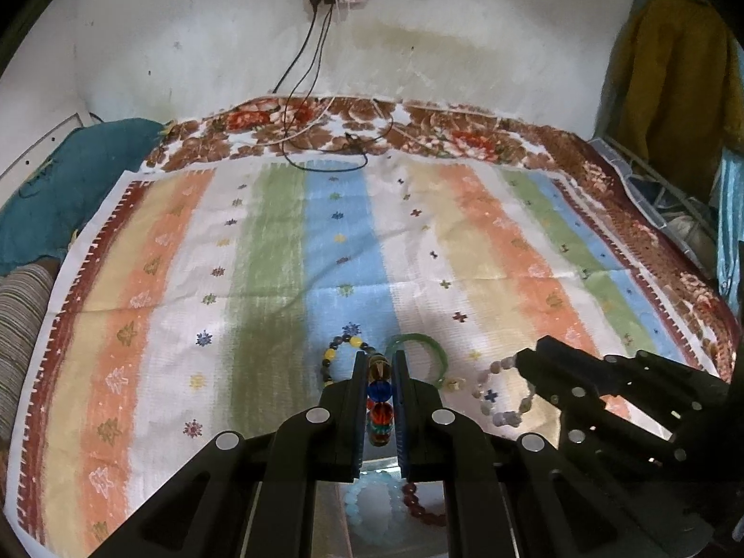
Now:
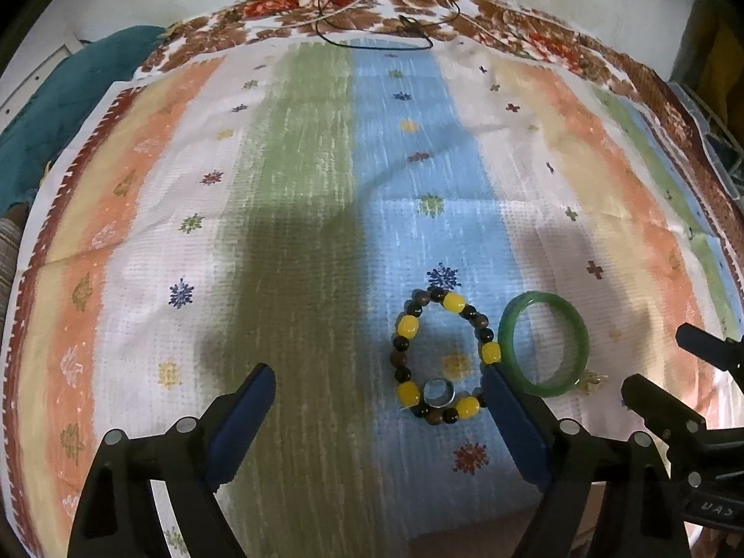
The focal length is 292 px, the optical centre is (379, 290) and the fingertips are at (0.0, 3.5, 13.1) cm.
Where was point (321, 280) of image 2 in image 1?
[284, 333]
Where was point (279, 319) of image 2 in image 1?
[262, 352]
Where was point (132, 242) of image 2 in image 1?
[167, 306]
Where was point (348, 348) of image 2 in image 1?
[298, 366]
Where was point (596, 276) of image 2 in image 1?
[460, 321]
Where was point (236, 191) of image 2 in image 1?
[234, 282]
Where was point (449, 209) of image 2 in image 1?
[357, 291]
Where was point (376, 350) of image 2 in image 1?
[313, 367]
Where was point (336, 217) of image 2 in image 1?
[293, 299]
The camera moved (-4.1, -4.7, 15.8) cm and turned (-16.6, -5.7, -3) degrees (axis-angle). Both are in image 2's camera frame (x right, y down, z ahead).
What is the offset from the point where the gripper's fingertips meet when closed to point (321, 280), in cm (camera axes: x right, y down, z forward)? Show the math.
In image 1: (284, 333)
Lens distortion: too large to triangulate
Depth by eye ≈ 18.5 cm
Right of the camera = (x - centre x) * depth / focal length = (321 - 379) * 18.5 / 292 = -3.7 cm
Down from the camera = (y - centre y) * depth / focal length = (280 - 290) * 18.5 / 292 = -0.6 cm
Offset = (right, down, depth) - fingertips = (-3.7, -0.6, 18.5) - (0.0, 3.5, 13.1) = (-3.7, -4.1, 5.4) cm
Between the fingers? no
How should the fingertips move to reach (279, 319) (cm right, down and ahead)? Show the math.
In image 1: (262, 352)
Lens distortion: too large to triangulate
Depth by eye ≈ 17.3 cm
Right of the camera ≈ -6.2 cm
Down from the camera ≈ 1.8 cm
Offset = (right, down, depth) - fingertips = (-6.2, 1.8, 17.3) - (0.0, 3.5, 13.1) = (-6.2, -1.7, 4.2) cm
Between the fingers? no
